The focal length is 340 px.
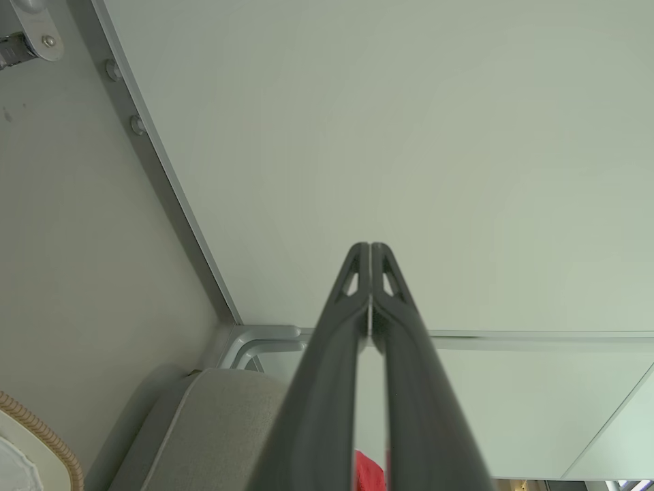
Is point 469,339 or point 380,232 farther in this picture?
point 469,339

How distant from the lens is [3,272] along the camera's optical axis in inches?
17.86

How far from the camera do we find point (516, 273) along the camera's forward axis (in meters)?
0.676

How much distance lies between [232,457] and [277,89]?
2.014 ft

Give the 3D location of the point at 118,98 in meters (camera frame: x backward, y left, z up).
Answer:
(-0.630, 0.383, 0.272)

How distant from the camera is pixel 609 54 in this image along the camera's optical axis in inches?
16.03

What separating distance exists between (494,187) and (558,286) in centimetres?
29.9

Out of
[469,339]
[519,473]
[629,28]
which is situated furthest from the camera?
[519,473]

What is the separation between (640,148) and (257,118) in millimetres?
633

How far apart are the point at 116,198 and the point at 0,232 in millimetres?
200

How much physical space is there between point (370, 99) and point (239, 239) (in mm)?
405

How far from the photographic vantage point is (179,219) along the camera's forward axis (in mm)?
805

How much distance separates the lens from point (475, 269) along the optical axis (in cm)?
68.6

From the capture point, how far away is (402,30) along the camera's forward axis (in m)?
0.451

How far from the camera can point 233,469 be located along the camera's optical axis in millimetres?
559

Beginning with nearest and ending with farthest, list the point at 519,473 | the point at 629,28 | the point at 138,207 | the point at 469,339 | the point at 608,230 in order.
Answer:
1. the point at 629,28
2. the point at 608,230
3. the point at 138,207
4. the point at 469,339
5. the point at 519,473

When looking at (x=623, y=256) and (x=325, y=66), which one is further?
(x=623, y=256)

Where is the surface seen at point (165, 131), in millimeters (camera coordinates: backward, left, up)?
(-613, 288, 205)

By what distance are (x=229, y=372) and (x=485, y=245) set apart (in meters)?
0.612

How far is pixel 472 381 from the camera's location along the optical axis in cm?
92.7

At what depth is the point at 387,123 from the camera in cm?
53.4

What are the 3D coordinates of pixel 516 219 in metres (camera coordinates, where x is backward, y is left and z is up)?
(-0.596, -0.362, 0.050)

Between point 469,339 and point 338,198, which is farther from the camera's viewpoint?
point 469,339
